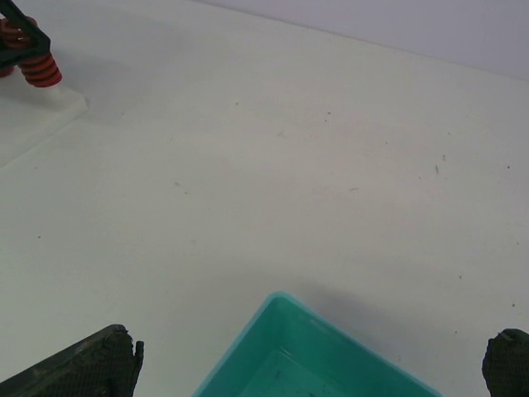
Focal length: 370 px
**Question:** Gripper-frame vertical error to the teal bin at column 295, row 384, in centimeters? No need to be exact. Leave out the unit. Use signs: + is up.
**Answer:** -14

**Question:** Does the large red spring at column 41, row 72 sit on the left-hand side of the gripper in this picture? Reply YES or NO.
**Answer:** YES

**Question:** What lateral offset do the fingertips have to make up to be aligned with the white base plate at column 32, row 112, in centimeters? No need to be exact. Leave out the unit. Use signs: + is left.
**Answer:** 27

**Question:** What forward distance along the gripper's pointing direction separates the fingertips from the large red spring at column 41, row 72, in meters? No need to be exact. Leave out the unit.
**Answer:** 0.29

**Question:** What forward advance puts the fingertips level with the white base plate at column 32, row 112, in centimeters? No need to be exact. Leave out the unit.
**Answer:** 30

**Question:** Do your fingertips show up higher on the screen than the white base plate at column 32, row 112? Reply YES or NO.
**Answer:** NO

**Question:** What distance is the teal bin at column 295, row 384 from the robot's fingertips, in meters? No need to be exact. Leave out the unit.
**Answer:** 0.17

